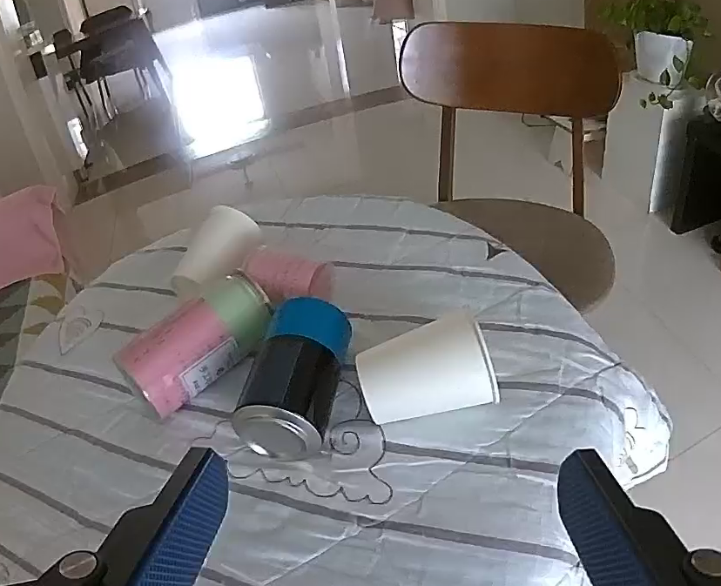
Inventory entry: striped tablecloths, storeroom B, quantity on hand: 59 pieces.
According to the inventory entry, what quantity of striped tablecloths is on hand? The inventory entry lists 59 pieces on hand.
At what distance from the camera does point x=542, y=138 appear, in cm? 227 cm.
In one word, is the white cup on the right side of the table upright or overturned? Overturned.
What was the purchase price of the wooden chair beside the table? The price of the chair cannot be determined from the photo.
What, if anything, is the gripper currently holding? Nothing at all.
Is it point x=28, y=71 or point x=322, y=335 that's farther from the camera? Point x=28, y=71.
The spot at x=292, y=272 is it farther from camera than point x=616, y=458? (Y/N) Y.
